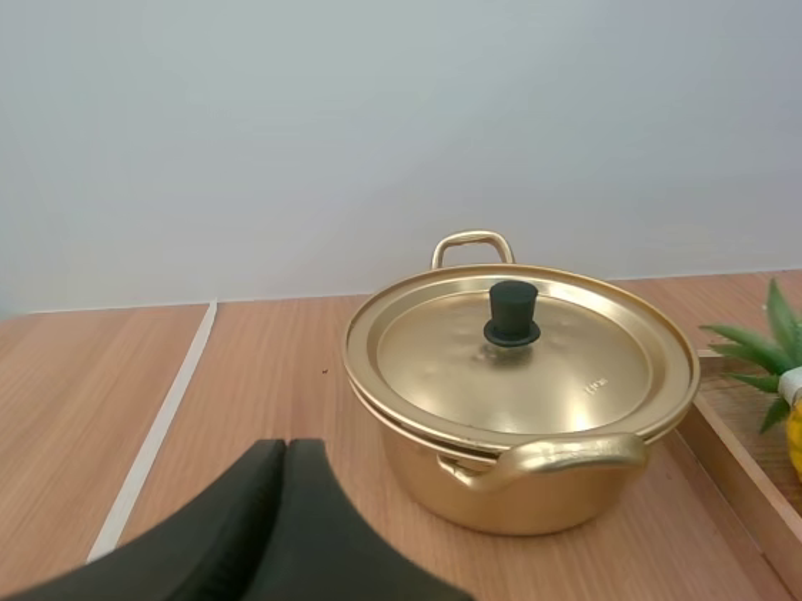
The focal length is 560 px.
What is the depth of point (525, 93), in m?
0.406
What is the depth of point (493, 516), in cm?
25.0
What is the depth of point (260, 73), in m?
0.402
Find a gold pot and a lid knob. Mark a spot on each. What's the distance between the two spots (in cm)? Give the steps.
Gold pot: at (521, 386), depth ≈ 24.9 cm
Lid knob: at (511, 327), depth ≈ 27.1 cm
Difference in the image plane ≈ 2.7 cm
Depth difference = 27.1 - 24.9 = 2.2 cm
Total distance = sqrt(difference in the image plane^2 + depth difference^2) = sqrt(2.7^2 + 2.2^2) = 3.5 cm
